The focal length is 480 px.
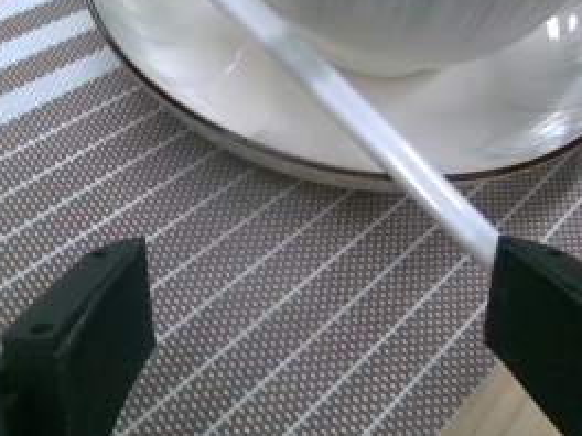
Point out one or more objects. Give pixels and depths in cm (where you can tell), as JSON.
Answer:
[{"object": "rod", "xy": [336, 93]}, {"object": "plate", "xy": [512, 126], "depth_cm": 15.6}]

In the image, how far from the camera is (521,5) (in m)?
0.115

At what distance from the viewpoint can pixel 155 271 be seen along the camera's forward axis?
130 mm

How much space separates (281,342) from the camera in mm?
124

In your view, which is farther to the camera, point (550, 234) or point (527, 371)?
point (550, 234)

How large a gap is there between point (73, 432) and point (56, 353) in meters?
0.012

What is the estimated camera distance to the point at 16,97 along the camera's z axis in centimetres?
15.5

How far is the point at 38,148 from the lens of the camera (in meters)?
0.146

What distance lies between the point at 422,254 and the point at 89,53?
13.3 cm

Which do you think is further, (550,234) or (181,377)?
(550,234)

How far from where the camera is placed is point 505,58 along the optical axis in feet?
0.590

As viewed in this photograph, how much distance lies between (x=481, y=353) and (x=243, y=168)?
0.286 feet

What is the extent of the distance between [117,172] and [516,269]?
112mm

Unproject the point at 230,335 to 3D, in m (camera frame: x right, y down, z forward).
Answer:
(-0.016, 0.031, 0.123)

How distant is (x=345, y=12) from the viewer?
118 mm

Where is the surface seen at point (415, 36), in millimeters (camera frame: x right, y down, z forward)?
(30, -44, 120)

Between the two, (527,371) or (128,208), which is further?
(128,208)

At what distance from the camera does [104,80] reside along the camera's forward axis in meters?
0.164
